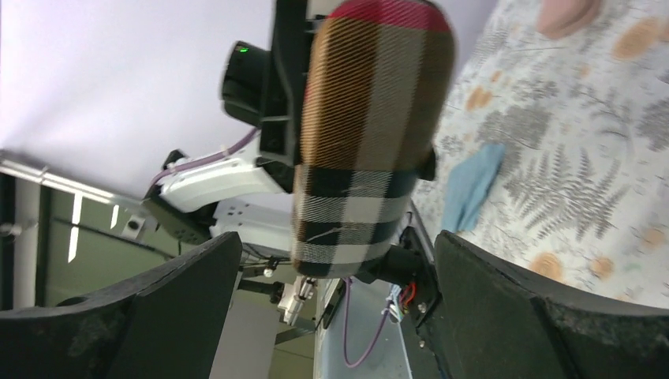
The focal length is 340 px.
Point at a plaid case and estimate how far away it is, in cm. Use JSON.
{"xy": [384, 45], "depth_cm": 12.3}
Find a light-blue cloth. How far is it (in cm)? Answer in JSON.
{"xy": [472, 175], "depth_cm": 50.8}
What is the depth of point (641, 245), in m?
0.253
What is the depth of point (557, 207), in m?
0.341
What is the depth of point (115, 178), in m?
0.842
